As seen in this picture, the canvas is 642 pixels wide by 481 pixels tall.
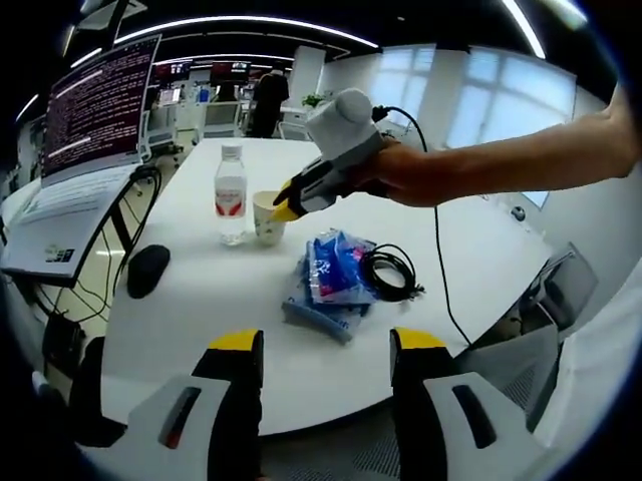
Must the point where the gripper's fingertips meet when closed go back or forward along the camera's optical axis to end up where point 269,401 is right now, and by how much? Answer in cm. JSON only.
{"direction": "forward", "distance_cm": 4.9}

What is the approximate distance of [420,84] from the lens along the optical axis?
263.5cm

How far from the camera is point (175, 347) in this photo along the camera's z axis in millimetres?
184

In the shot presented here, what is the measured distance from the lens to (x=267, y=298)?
28.6cm

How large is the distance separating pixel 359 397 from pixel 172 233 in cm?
41.4

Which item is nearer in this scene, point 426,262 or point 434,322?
point 434,322

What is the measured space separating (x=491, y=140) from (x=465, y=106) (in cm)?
64.9

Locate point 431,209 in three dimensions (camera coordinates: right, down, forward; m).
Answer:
(0.385, -0.105, 0.706)

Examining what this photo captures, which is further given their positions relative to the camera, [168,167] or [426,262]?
[168,167]

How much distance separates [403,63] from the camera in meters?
2.833

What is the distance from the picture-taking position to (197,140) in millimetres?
2205

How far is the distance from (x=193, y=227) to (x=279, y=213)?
0.710ft

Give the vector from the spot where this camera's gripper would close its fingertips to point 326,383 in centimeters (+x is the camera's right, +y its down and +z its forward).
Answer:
(0.2, 11.8, 8.1)

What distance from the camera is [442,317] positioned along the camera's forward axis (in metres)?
0.317

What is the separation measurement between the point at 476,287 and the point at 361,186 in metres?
0.395

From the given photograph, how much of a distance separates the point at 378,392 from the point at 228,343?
212 millimetres

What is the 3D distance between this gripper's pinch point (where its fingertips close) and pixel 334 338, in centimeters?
15.7

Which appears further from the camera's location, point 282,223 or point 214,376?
point 282,223

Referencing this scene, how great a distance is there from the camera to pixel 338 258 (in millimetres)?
339

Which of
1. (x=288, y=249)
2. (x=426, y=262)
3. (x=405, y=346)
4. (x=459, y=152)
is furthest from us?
(x=426, y=262)

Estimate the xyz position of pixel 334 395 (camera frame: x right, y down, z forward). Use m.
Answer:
(0.009, 0.179, 0.194)

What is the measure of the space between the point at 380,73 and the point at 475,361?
5.006 meters

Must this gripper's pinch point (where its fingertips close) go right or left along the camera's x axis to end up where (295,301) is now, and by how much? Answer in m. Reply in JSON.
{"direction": "left", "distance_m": 0.040}

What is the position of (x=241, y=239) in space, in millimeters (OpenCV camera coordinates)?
(-153, 2, 358)

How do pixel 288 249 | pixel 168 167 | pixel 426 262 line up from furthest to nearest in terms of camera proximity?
1. pixel 168 167
2. pixel 426 262
3. pixel 288 249

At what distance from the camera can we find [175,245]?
12.35 inches

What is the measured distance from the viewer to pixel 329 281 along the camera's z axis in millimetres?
311
